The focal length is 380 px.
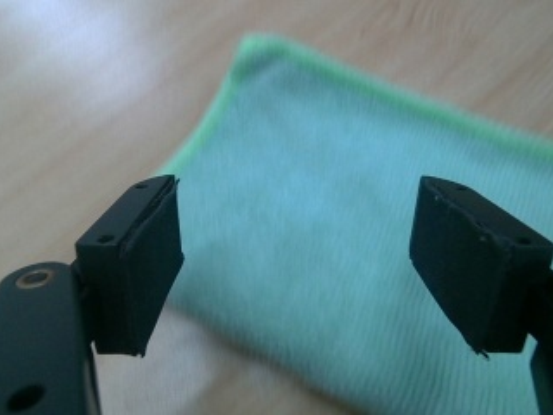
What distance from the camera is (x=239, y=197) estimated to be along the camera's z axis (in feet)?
0.507

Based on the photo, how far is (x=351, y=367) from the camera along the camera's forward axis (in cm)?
12.6

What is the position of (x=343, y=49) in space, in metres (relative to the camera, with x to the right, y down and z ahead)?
(0.033, -0.080, 0.189)

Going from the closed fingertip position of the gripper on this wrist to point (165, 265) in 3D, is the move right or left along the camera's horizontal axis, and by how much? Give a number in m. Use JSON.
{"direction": "left", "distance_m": 0.032}

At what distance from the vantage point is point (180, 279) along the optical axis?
5.53 inches

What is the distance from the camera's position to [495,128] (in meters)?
0.166

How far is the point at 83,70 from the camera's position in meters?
0.189

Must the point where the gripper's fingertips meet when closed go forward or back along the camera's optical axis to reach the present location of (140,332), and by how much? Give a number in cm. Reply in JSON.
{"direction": "back", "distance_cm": 2.9}

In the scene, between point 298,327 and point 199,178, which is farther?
point 199,178

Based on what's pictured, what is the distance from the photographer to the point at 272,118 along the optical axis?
171mm

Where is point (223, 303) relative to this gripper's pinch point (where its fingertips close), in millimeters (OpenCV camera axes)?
(-23, 39, 28)

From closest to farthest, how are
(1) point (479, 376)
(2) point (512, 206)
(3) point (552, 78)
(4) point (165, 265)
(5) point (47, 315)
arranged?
1. (5) point (47, 315)
2. (4) point (165, 265)
3. (1) point (479, 376)
4. (2) point (512, 206)
5. (3) point (552, 78)

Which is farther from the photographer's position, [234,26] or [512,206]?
[234,26]

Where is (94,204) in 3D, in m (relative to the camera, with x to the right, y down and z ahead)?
(-0.076, -0.001, 0.155)

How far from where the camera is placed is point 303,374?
0.411 feet

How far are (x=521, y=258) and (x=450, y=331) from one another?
6.9 centimetres

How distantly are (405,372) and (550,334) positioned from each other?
6.5 cm

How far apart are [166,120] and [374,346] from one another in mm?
130

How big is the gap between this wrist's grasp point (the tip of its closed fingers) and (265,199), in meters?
0.047

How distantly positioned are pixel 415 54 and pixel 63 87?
0.577 ft

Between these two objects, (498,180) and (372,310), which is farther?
(498,180)

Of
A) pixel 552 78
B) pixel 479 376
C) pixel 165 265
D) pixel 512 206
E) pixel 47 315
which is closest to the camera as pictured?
pixel 47 315

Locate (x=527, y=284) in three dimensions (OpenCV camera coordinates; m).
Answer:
(0.048, 0.015, 0.071)

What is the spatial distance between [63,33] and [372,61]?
16.5 cm

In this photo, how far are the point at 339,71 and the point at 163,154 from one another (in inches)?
3.66

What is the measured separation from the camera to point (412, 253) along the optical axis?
110mm

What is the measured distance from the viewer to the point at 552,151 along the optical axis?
160 millimetres
